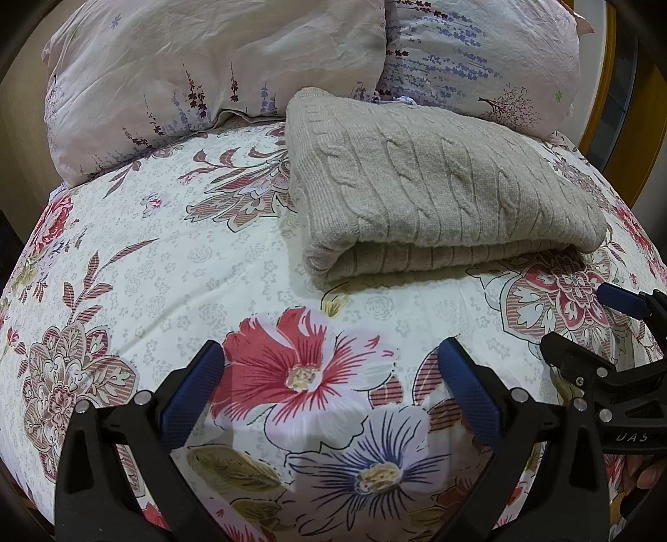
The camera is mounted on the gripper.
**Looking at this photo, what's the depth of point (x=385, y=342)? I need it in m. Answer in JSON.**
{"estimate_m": 0.098}

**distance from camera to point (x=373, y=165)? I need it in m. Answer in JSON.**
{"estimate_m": 0.098}

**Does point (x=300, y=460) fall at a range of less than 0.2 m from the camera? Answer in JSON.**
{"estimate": true}

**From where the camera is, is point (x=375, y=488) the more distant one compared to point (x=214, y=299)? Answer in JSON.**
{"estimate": false}

